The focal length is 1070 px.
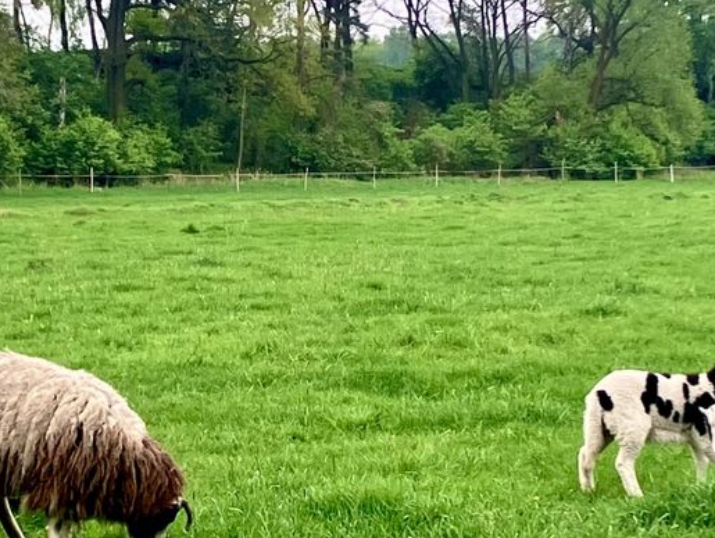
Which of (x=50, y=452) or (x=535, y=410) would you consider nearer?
(x=50, y=452)

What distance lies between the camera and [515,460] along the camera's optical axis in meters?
8.86

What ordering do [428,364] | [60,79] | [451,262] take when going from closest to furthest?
[428,364] → [451,262] → [60,79]

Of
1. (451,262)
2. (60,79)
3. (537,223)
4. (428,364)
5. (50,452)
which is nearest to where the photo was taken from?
(50,452)

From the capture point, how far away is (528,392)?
11292mm

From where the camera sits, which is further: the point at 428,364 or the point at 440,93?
the point at 440,93

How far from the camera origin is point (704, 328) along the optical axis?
14.5 m

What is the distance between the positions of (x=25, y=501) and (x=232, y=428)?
138 inches

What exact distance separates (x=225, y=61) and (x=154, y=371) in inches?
2020

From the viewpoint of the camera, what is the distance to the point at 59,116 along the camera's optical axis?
57.1 meters

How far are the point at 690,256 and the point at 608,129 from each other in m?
42.9

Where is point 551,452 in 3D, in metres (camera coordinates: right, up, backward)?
(1.65, -1.56, -9.11)

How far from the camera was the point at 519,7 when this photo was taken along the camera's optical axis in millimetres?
77525

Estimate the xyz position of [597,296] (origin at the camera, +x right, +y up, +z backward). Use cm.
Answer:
(380, -45, -1714)

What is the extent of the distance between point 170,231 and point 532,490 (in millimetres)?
20593

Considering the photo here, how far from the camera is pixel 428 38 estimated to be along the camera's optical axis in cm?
7911

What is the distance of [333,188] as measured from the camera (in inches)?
2054

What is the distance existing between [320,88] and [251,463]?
2265 inches

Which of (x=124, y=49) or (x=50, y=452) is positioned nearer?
(x=50, y=452)

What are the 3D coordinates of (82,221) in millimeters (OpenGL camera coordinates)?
(-7905, 1354, -30455)

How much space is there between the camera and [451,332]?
560 inches

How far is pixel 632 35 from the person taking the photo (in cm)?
6631

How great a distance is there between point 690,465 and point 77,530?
503cm
